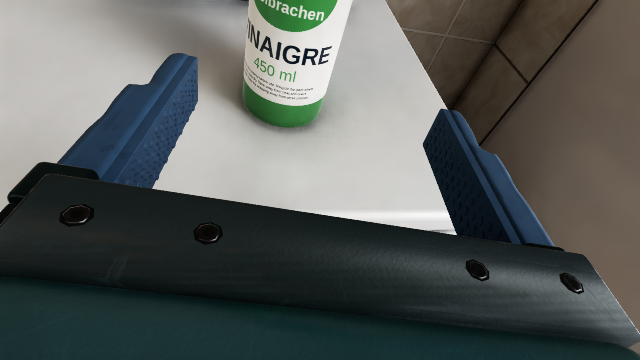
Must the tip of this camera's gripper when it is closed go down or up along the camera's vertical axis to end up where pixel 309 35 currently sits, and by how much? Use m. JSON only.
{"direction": "up", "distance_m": 0.061}

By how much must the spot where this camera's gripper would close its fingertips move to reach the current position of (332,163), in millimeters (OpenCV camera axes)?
(10, 19, 127)

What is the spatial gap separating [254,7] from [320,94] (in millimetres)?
79

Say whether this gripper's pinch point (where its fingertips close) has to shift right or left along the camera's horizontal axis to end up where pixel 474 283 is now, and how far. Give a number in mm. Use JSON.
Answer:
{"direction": "right", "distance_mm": 28}

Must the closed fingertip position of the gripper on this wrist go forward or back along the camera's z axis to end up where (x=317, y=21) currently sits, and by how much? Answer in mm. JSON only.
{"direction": "forward", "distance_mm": 70}

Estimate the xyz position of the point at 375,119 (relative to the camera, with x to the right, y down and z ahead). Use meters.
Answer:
(0.052, -0.056, 0.325)

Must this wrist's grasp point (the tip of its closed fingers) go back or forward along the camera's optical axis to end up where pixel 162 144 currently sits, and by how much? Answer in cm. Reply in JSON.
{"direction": "back", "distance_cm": 3.9}

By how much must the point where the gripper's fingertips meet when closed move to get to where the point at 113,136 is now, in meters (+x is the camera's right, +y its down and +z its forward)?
(-0.053, 0.021, -0.059)

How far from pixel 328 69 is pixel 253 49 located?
0.182 ft

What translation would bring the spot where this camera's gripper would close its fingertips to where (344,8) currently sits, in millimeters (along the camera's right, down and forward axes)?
(16, -78, 75)

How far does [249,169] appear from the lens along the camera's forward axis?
0.253m

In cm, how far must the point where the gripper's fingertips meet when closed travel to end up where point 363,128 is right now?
16.8

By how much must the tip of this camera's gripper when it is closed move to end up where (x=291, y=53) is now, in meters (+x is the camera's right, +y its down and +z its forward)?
(-0.019, -0.052, 0.084)

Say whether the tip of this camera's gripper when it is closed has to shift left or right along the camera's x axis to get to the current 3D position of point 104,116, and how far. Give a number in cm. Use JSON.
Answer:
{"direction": "left", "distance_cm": 5.9}

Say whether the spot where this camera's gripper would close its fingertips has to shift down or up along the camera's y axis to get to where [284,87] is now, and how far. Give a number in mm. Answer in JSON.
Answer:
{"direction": "up", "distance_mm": 35}

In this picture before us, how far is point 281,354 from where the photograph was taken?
0.154 feet

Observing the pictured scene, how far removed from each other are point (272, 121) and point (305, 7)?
9.4 cm

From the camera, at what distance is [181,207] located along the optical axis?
0.062 meters

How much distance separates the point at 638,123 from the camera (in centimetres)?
69.9

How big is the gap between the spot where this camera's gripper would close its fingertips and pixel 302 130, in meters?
0.144
